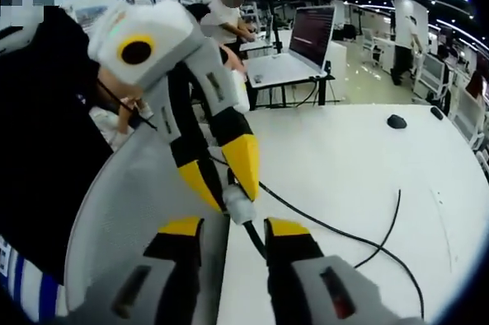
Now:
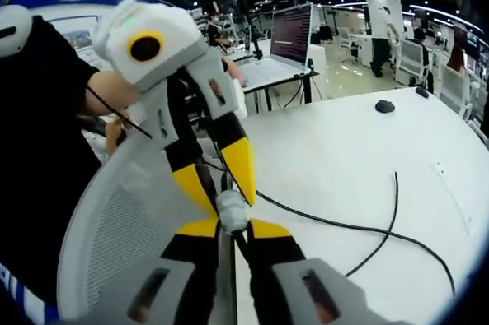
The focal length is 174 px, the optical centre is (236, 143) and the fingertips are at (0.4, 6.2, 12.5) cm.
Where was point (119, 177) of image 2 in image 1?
[129, 167]
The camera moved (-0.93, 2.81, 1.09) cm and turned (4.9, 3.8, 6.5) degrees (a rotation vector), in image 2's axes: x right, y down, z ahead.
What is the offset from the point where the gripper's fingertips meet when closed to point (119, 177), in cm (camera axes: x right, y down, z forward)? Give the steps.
Same point in image 1: (129, 167)
Lens distortion: significant, but it mostly cancels in the depth
Without the rotation = (129, 167) rotated by (-4.9, -3.8, -6.5) degrees = (115, 197)
Shift in y = 197 - 177 = 20 px
Pixels from centre = 197 - 143 = 54 px
Depth = (focal length * move down - pixels from centre * move ahead) / shift = (174 * 2.81 - 54 * 1.09) / 20 = (488.94 - 58.86) / 20 = 430.08 / 20 = 21.5 cm
Right of the camera ≈ -17.4 cm
Down from the camera ≈ 5.1 cm
From the fingertips = (right, down, depth) - fingertips = (-17.4, 5.1, 21.5) - (0.4, 6.2, 12.5) = (-17.8, -1.1, 9.0) cm
Between the fingers? no
